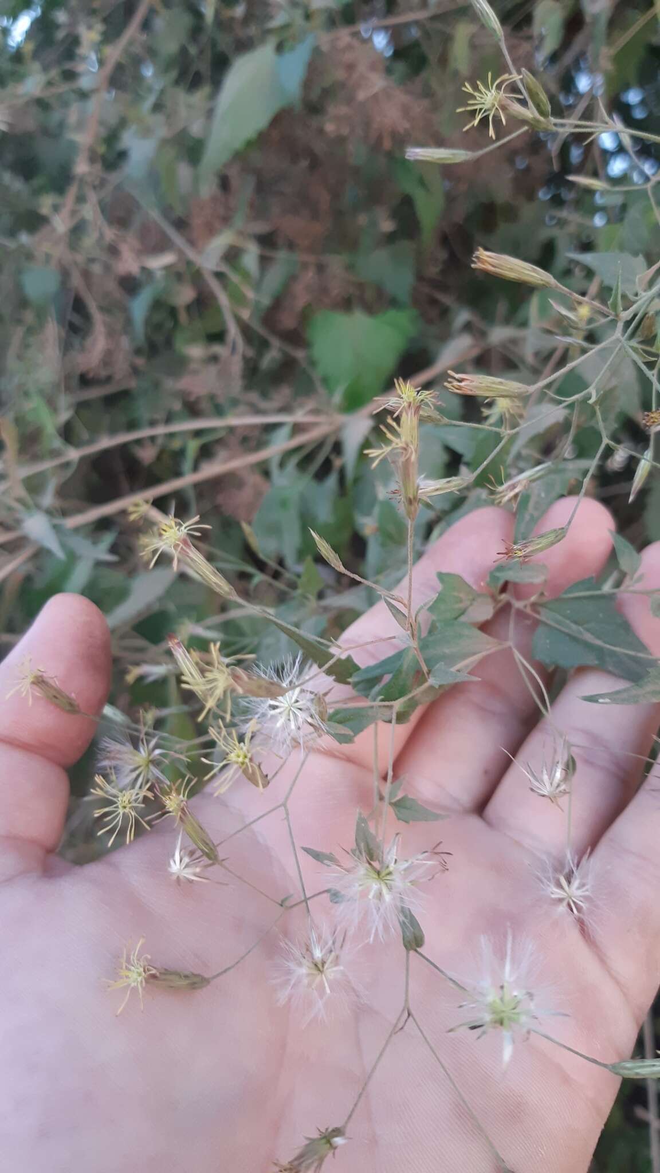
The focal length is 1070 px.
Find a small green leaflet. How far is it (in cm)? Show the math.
Location: (252, 99)
Endpoints: (200, 178), (308, 36)
Span in the image = sqrt((308 - 200)^2 + (178 - 36)^2) = 178 px
True span: about 5.0 cm
Depth = focal length * true span / span in the image = 1070 * 5.0 / 178 = 30.1 cm
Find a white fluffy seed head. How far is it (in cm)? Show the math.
Location: (505, 994)
Endpoints: (503, 1065), (510, 932)
Span in the image = sqrt((510 - 503)^2 + (1065 - 932)^2) = 133 px
True span: about 2.4 cm
Depth = focal length * true span / span in the image = 1070 * 2.4 / 133 = 19.3 cm
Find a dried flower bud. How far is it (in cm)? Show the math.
Location: (512, 269)
Endpoints: (474, 257), (560, 286)
Span in the image = sqrt((560 - 474)^2 + (286 - 257)^2) = 91 px
True span: about 1.8 cm
Depth = focal length * true span / span in the image = 1070 * 1.8 / 91 = 21.2 cm
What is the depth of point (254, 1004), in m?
0.239
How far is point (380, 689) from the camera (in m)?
0.219
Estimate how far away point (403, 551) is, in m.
0.287
